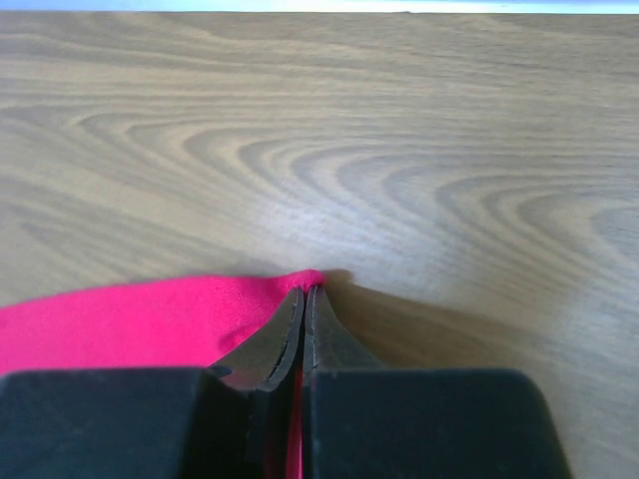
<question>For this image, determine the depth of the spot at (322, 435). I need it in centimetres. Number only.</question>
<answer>3.0</answer>
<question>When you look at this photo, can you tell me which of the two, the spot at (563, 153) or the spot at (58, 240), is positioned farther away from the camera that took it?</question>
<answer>spot at (58, 240)</answer>
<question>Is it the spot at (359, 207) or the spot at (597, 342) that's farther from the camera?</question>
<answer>spot at (359, 207)</answer>
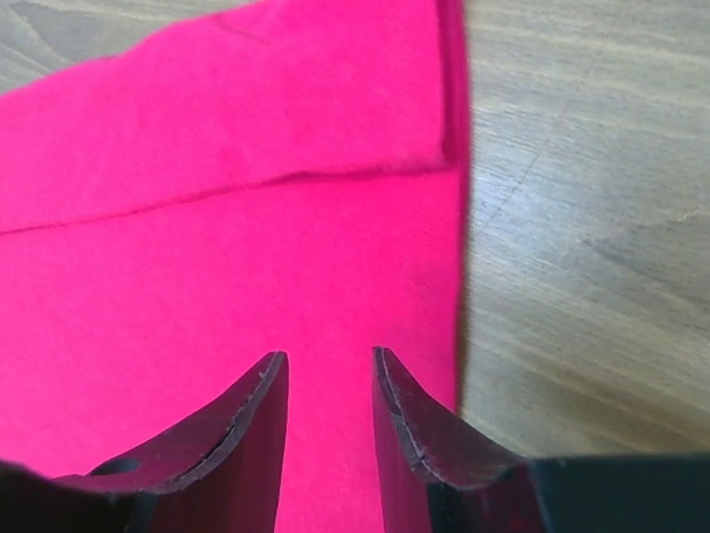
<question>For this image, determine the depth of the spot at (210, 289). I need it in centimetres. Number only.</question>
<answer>26.5</answer>
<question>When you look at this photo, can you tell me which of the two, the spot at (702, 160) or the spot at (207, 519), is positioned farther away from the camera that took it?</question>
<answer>spot at (702, 160)</answer>
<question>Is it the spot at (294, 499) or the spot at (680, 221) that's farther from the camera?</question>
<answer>spot at (294, 499)</answer>
